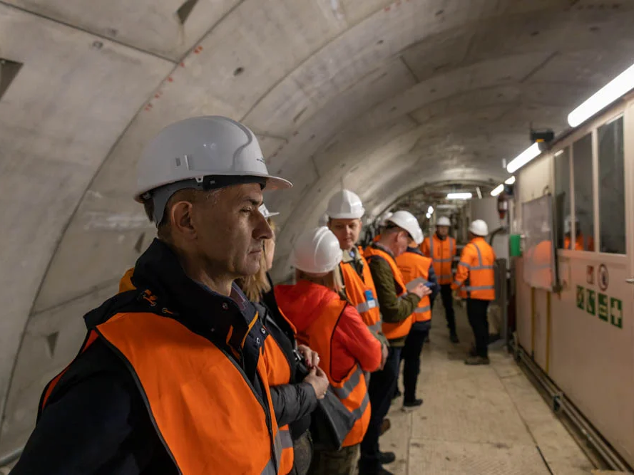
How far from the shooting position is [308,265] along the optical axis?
261 centimetres

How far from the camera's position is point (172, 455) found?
92 cm

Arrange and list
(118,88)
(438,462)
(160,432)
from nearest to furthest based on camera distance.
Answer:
(160,432) → (118,88) → (438,462)

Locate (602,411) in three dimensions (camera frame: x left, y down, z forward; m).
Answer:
(-2.23, 1.36, 3.59)

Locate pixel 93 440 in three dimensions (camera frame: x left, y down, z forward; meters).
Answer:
(0.40, 0.37, 0.85)

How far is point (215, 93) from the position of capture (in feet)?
9.38

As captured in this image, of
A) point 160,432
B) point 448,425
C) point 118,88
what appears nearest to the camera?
point 160,432

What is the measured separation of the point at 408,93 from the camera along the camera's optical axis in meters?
5.41

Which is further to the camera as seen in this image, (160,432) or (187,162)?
(187,162)

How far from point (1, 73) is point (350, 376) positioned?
1996 millimetres

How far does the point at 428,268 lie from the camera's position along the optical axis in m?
4.83

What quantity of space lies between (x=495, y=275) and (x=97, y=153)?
5.99 metres

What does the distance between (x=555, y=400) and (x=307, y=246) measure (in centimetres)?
343

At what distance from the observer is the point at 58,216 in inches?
90.9

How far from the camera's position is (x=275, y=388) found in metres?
1.60

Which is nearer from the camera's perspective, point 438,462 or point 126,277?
point 126,277

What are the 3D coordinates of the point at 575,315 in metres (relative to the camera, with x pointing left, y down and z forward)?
(-2.36, 0.71, 4.21)

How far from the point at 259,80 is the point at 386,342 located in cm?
197

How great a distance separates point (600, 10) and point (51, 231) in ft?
13.8

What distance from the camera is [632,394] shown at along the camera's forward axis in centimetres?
310

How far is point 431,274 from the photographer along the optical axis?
4.85 meters

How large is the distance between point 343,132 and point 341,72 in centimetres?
165

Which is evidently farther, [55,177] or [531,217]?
[531,217]
